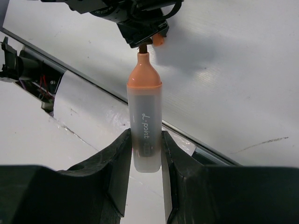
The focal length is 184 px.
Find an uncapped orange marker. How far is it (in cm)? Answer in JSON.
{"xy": [145, 93], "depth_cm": 11.9}
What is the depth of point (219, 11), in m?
0.355
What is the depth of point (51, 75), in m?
0.526
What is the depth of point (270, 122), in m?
0.328
